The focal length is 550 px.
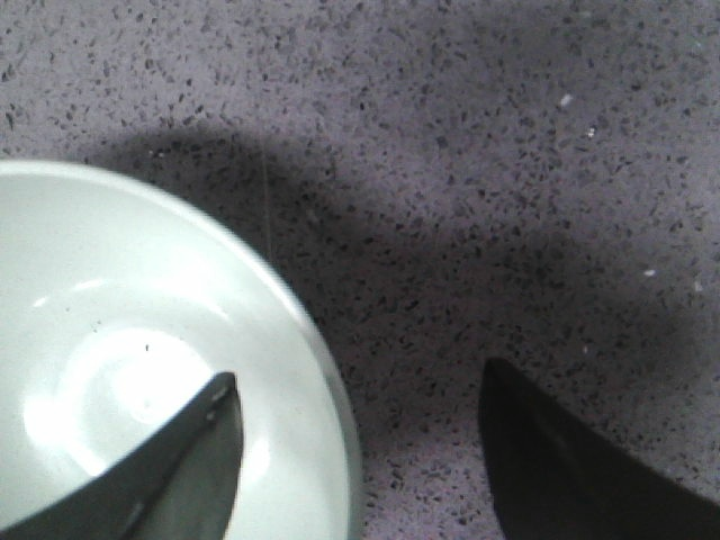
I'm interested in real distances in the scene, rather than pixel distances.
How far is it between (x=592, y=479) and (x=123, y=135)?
0.150m

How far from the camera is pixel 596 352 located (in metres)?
0.161

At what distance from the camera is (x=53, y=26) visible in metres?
0.163

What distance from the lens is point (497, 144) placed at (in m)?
0.160

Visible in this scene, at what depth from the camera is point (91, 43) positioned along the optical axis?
0.163 meters

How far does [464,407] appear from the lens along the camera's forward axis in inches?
6.44

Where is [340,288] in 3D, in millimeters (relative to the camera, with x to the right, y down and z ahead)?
(-5, 9, 163)

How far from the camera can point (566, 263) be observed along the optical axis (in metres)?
0.161

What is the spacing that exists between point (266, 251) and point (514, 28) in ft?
0.314

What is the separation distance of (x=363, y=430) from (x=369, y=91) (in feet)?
0.326

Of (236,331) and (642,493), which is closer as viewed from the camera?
(642,493)

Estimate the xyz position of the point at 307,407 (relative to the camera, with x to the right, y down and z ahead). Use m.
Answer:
(-0.013, 0.041, 0.152)

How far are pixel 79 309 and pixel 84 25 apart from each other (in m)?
0.083

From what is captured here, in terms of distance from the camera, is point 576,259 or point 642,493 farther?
point 576,259

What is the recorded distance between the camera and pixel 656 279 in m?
0.160

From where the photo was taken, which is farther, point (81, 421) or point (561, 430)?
point (81, 421)

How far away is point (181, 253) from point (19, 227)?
37mm

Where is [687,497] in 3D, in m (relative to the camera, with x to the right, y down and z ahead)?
(0.040, 0.029, 0.067)

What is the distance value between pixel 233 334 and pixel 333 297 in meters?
0.031

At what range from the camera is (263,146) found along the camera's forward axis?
162 millimetres

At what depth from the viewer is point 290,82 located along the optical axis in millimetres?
161
